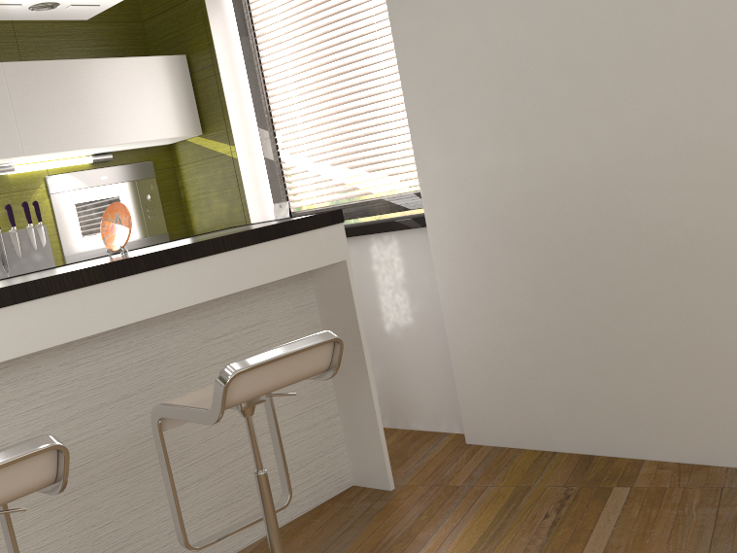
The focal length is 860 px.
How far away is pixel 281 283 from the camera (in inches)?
131

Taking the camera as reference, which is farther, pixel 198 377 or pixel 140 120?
pixel 140 120

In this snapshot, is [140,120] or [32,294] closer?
[32,294]

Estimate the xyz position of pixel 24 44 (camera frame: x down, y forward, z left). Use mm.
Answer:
(-1176, 4300, 1740)

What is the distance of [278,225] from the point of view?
3.05 m

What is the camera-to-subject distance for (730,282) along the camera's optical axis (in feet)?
9.63

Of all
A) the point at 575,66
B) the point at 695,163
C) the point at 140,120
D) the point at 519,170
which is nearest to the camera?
the point at 695,163

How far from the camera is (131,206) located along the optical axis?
4.69 metres

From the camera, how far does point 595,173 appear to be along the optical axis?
3.16m

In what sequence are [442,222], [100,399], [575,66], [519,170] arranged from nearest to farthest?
[100,399]
[575,66]
[519,170]
[442,222]

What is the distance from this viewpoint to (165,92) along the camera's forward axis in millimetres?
4520

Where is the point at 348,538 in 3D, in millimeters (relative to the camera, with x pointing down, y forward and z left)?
(928, 3028, 72)

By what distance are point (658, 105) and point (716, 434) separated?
116 centimetres

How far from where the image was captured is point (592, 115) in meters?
3.12

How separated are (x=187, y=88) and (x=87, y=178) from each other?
0.72 meters

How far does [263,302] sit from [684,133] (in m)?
1.59

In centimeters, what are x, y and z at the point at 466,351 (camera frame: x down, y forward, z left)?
(32, 371, -42)

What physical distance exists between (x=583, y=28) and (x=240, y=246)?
1420 mm

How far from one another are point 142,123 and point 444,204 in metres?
1.74

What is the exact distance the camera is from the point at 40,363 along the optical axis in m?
2.57

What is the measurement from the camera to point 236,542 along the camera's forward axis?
10.1ft

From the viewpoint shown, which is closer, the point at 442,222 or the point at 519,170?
the point at 519,170

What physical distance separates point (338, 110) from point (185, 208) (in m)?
1.19
